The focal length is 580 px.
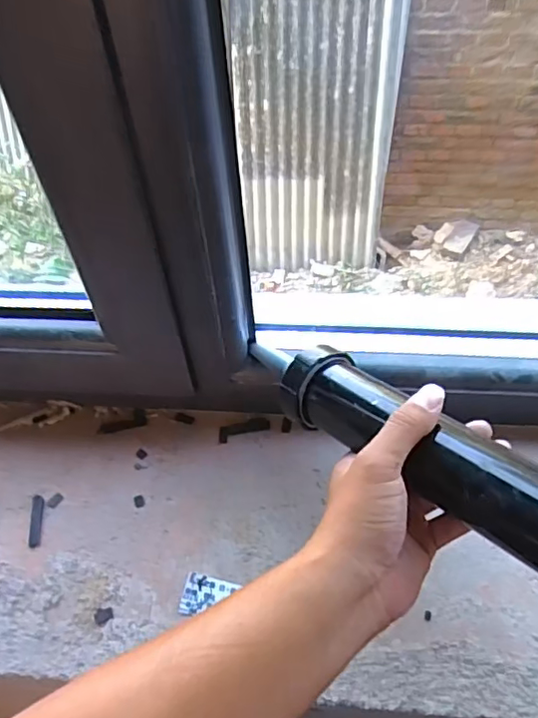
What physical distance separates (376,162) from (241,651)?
2.656 meters

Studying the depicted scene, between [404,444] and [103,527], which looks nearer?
[404,444]

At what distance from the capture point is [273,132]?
2612 mm

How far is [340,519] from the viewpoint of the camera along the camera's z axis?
1.075ft

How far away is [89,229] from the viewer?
1.241 ft

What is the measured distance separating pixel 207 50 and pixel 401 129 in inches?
104.97

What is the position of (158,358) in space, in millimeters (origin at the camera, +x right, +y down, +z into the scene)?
(-89, 0, 462)

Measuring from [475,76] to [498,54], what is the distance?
0.390 feet

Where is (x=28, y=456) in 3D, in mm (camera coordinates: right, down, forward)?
(-222, 89, 530)

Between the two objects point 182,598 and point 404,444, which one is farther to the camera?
point 182,598

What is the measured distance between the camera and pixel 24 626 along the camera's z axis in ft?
1.431

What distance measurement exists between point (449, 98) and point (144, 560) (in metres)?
2.661

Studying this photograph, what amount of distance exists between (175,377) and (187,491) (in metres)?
0.099

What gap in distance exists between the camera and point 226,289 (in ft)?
1.378

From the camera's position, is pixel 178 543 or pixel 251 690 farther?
pixel 178 543

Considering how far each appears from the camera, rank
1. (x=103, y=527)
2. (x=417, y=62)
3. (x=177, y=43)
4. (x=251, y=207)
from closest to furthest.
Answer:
1. (x=177, y=43)
2. (x=103, y=527)
3. (x=417, y=62)
4. (x=251, y=207)

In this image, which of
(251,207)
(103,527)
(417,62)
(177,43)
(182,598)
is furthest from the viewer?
(251,207)

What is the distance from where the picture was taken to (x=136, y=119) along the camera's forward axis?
31.2 cm

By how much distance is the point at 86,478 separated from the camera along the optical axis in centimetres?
51.2

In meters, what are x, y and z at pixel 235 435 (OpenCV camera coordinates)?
(-0.031, 0.070, 0.526)

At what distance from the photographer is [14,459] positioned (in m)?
0.527

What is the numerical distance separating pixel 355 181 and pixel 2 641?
2.599 m

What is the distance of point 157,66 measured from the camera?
29.4 cm
